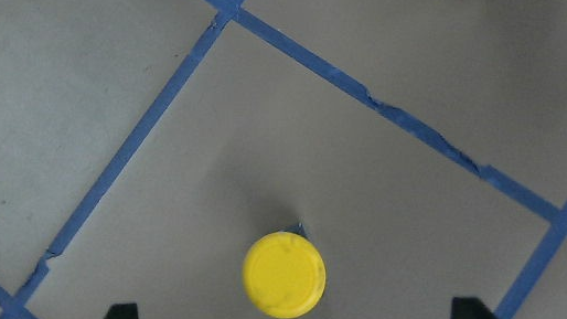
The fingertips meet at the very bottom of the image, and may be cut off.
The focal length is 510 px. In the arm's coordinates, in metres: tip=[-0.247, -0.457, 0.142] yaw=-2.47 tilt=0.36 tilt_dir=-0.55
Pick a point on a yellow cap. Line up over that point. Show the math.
Yellow cap: pixel (285, 266)
Spot straight below the gripper: (303, 291)
Error right in the image ≈ -0.008 m
Error up in the image ≈ 0.012 m
Image right, in the arm's axes = (cos(yaw), sin(yaw)) = (cos(-2.47), sin(-2.47)) = (-0.783, -0.622)
Image up, in the arm's axes = (-sin(yaw), cos(yaw)) = (0.622, -0.783)
Move = error right × image right + error up × image up = -0.008 × (-0.783, -0.622) + 0.012 × (0.622, -0.783) = (0.014, -0.004) m
Goal = tip + move = (-0.247, -0.457) + (0.014, -0.004) = (-0.233, -0.461) m
Distance to move = √(0.014² + (-0.004)²) = 0.015 m
Lined up before moving (within 0.02 m)? 0.015 < 0.02, so yes
